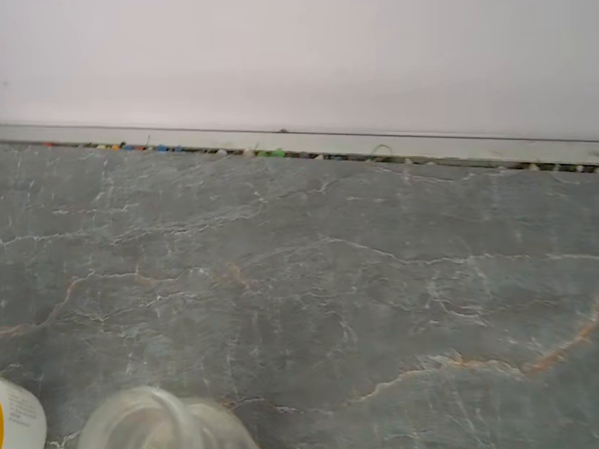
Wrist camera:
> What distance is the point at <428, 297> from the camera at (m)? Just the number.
0.375
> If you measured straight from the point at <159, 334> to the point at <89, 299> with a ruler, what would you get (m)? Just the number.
0.070
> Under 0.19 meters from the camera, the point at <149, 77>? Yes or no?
no
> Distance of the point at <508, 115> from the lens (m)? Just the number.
0.404
